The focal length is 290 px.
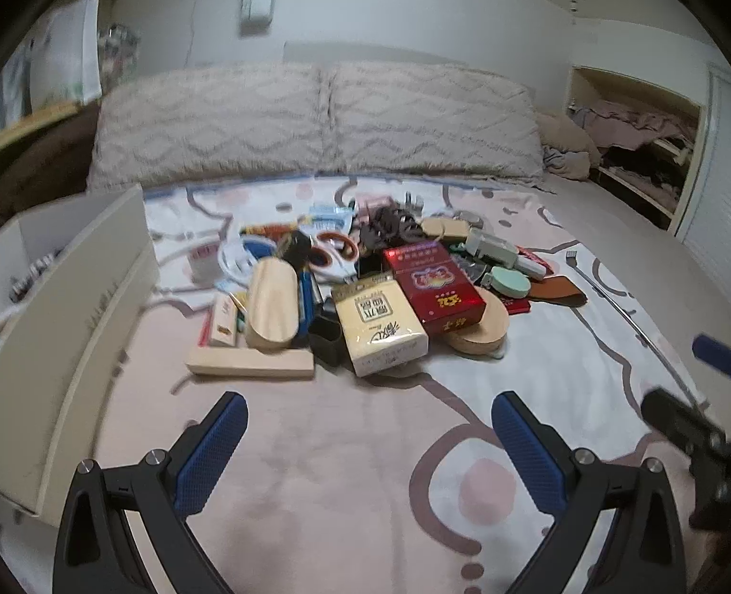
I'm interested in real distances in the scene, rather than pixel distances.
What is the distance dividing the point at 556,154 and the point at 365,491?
1.147 metres

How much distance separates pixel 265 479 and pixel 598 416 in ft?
0.859

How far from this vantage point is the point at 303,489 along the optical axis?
14.0 centimetres

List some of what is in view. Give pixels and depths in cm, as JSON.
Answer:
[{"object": "flat wooden block", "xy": [251, 363], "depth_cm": 19.6}, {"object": "round wooden lid", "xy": [482, 329], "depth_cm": 22.2}, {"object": "bed", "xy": [351, 484], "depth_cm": 14.5}, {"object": "mint round case", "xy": [511, 281], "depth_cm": 28.4}, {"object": "red box", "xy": [432, 281], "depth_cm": 22.8}, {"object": "oval wooden case", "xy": [270, 303], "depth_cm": 21.8}]

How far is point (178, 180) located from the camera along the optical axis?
542 mm

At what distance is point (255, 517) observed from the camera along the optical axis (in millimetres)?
121

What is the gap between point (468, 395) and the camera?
0.196 metres

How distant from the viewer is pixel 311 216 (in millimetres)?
390

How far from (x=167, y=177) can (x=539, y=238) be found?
0.777 m

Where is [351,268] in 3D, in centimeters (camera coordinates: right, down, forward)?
(-1.4, -2.8, 28.8)

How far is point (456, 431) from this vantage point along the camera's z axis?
6.81 inches

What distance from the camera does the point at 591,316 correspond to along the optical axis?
277mm

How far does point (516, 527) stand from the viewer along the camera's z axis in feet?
0.386

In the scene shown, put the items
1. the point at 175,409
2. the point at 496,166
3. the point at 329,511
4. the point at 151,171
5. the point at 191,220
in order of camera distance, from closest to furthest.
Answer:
1. the point at 329,511
2. the point at 175,409
3. the point at 191,220
4. the point at 151,171
5. the point at 496,166

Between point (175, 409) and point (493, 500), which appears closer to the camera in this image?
point (493, 500)

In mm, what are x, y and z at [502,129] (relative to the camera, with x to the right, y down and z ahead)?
(382, -475, 662)

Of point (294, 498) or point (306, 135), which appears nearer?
point (294, 498)

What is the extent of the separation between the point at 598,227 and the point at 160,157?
109.1cm
